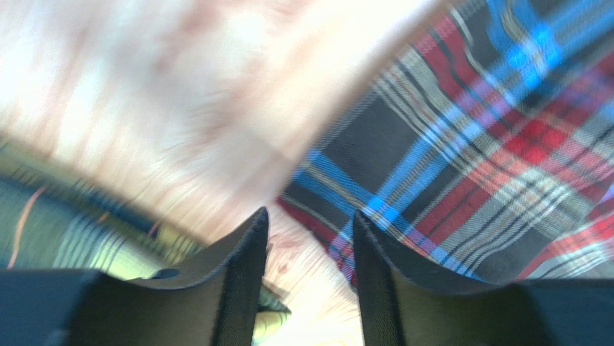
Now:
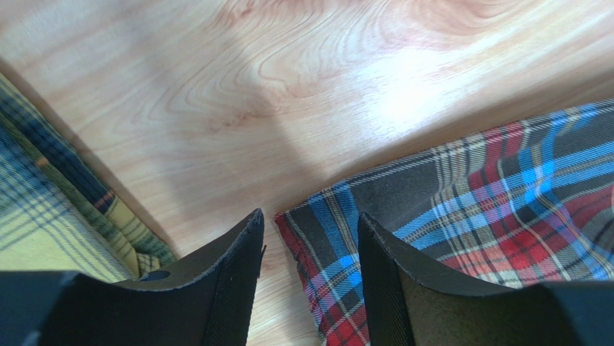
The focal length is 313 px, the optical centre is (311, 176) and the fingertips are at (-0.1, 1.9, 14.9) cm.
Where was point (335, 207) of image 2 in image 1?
[319, 173]
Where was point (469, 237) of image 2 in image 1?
[469, 151]
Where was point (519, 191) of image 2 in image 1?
[516, 80]
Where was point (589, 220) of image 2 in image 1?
out of view
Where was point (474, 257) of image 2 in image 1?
[484, 170]
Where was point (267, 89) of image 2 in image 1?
[217, 103]
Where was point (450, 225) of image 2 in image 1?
[447, 147]
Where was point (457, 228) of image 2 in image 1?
[455, 147]
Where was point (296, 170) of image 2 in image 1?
[273, 155]
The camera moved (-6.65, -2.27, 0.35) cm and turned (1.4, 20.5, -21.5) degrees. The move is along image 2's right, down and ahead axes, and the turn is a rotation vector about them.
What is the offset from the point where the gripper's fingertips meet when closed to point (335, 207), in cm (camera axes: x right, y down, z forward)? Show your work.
Match in image 1: (319, 173)
Lens distortion: small
With the camera's turn undone = (319, 173) rotated by (-1.4, -20.5, 21.5) degrees = (205, 162)
Parallax in x = 205 - 335 = -130 px
Pixels from centre = 205 - 311 = -106 px
Depth = (focal length * move right - pixels from centre * move ahead) / parallax = (313 * (-6.65) - (-106) * 0.35) / (-130) = (-2081.45 - (-37.1)) / (-130) = -2044.35 / (-130) = 15.7 cm
Right of the camera = (x - centre x) * depth / focal length = (335 - 311) * 15.7 / 313 = 1.2 cm
Down from the camera = (y - centre y) * depth / focal length = (207 - 176) * 15.7 / 313 = 1.6 cm
From the fingertips = (right, down, depth) - fingertips = (1.2, 1.6, 15.7) - (-0.1, 1.9, 14.9) = (1.3, -0.3, 0.8) cm
Would closing now pinch that exact spot? maybe
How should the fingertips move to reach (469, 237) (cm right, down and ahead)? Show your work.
Match in image 1: (469, 151)
Lens distortion: small
With the camera's turn undone = (469, 151) rotated by (-1.4, -20.5, 21.5) degrees = (345, 195)
Parallax in x = 345 - 469 = -124 px
Pixels from centre = 345 - 311 = 34 px
Depth = (focal length * move right - pixels from centre * move ahead) / parallax = (313 * (-6.65) - 34 * 0.35) / (-124) = (-2081.45 - 11.9) / (-124) = -2093.35 / (-124) = 16.9 cm
Right of the camera = (x - centre x) * depth / focal length = (469 - 311) * 16.9 / 313 = 8.5 cm
Down from the camera = (y - centre y) * depth / focal length = (237 - 176) * 16.9 / 313 = 3.3 cm
From the fingertips = (right, down, depth) - fingertips = (8.5, 3.3, 16.9) - (-0.1, 1.9, 14.9) = (8.6, 1.4, 2.0) cm
Would closing now pinch that exact spot? no
